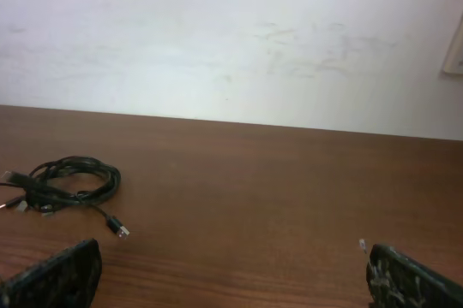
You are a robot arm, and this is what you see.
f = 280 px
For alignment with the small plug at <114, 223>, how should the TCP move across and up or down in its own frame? left 149 millimeters, down 146 millimeters
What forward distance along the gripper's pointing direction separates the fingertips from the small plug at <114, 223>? 196 millimeters
